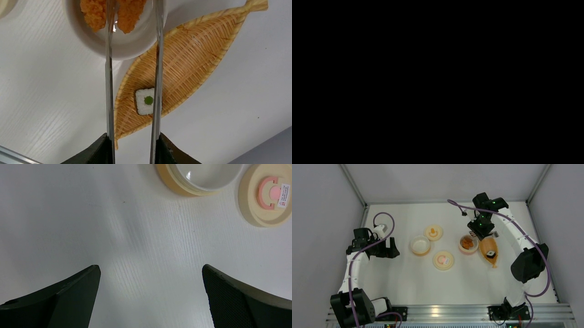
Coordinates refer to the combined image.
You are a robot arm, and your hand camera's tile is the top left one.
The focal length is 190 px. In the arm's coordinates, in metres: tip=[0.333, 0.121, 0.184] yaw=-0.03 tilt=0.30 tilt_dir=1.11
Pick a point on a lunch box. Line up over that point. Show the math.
Lunch box: at (128, 49)
Spot straight below the gripper: (119, 59)
Error right in the image ~ 0.009 m
Error up in the image ~ 0.028 m
Image right, in the arm's axes = (cos(yaw), sin(yaw)) = (cos(-0.03), sin(-0.03)) = (1.000, -0.030)
Image up, in the arm's axes = (-sin(yaw), cos(yaw)) = (0.030, 1.000)
Move = error right * image right + error up * image up = 0.009 * (1.000, -0.030) + 0.028 * (0.030, 1.000) = (0.010, 0.028) m
Goal = tip + move = (0.333, 0.121) + (0.010, 0.028) = (0.343, 0.149) m
Distance to move = sqrt(0.010**2 + 0.028**2) = 0.030 m
Lined up already (within 0.02 m)? 0.030 >= 0.02, so no
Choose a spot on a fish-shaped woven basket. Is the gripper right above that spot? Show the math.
Fish-shaped woven basket: at (195, 54)
Spot straight below the gripper: (119, 59)
Error right in the image ~ 0.113 m
Error up in the image ~ 0.010 m
Image right, in the arm's axes = (cos(yaw), sin(yaw)) = (cos(-0.03), sin(-0.03)) = (1.000, -0.030)
Image up, in the arm's axes = (-sin(yaw), cos(yaw)) = (0.030, 1.000)
Move = error right * image right + error up * image up = 0.113 * (1.000, -0.030) + 0.010 * (0.030, 1.000) = (0.113, 0.007) m
Goal = tip + move = (0.333, 0.121) + (0.113, 0.007) = (0.446, 0.128) m
Distance to move = sqrt(0.113**2 + 0.007**2) = 0.113 m
Lined up (within 0.02 m)? 0.113 >= 0.02, so no
